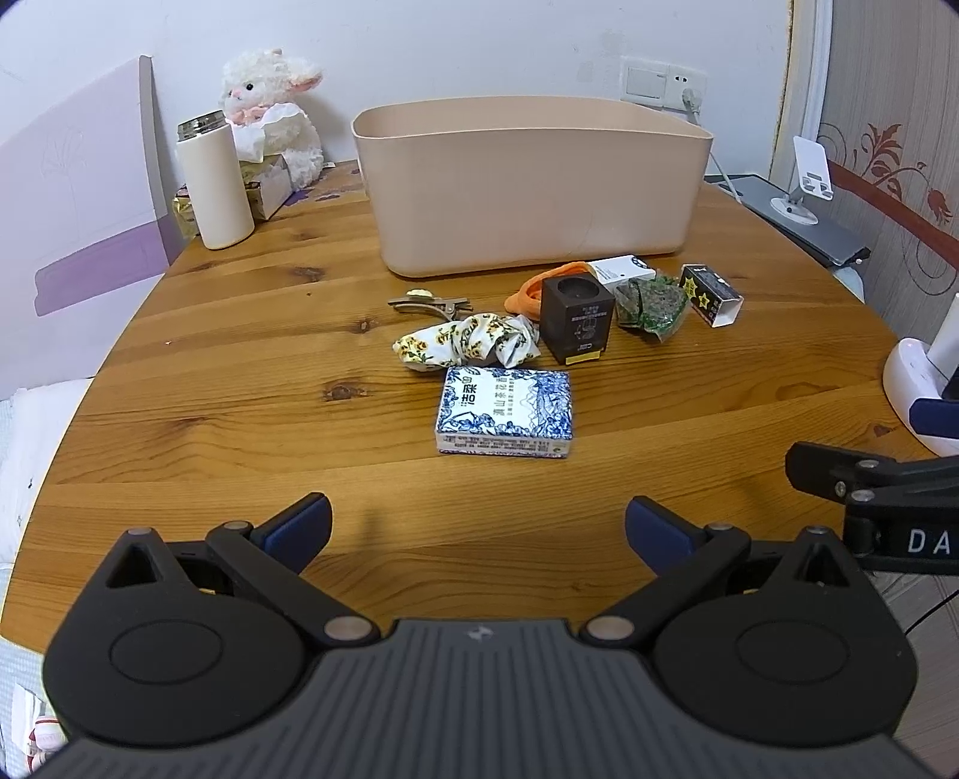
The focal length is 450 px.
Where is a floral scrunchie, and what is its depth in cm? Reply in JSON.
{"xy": [468, 342], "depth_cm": 23.3}
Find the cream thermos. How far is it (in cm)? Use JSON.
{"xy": [214, 186], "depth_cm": 36.9}
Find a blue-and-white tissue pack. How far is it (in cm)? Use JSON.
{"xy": [505, 412], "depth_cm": 20.7}
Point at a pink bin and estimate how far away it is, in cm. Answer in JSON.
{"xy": [528, 198], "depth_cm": 29.2}
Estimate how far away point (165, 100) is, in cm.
47.1
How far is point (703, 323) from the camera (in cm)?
29.5
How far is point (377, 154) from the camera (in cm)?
25.5
